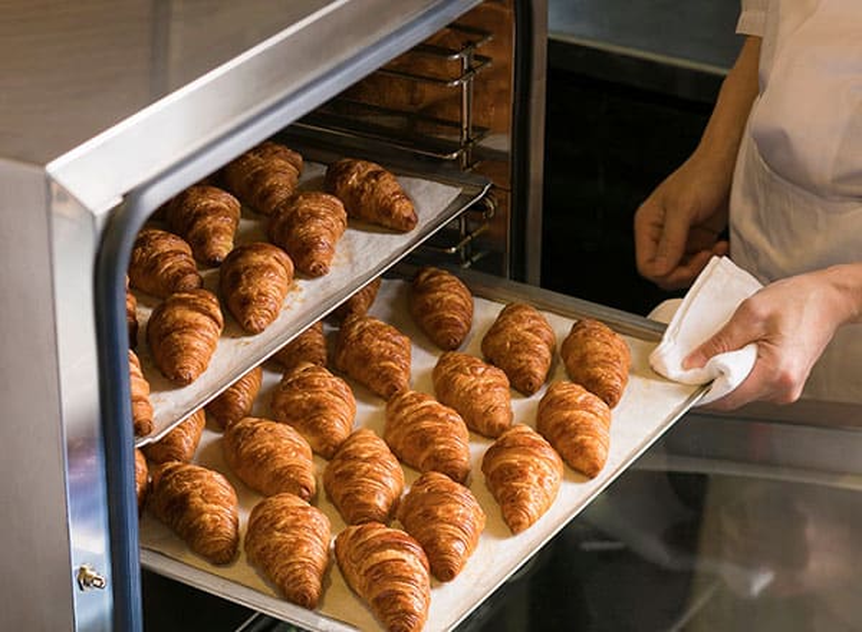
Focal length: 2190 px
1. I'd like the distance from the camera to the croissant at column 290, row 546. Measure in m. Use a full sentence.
Seen from the camera, the croissant at column 290, row 546 lies at a depth of 1.93 m.
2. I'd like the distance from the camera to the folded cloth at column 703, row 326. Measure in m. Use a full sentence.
In camera coordinates, the folded cloth at column 703, row 326 has a depth of 2.25 m.
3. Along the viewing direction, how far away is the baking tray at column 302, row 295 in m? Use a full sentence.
The distance from the camera to the baking tray at column 302, row 295 is 2.19 m.
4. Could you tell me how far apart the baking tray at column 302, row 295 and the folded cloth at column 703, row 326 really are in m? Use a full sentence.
As the crow flies, the baking tray at column 302, row 295 to the folded cloth at column 703, row 326 is 0.41 m.
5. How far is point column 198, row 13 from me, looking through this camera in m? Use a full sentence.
Measured from the camera, point column 198, row 13 is 1.78 m away.
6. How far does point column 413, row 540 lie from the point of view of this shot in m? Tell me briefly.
The depth of point column 413, row 540 is 1.99 m.
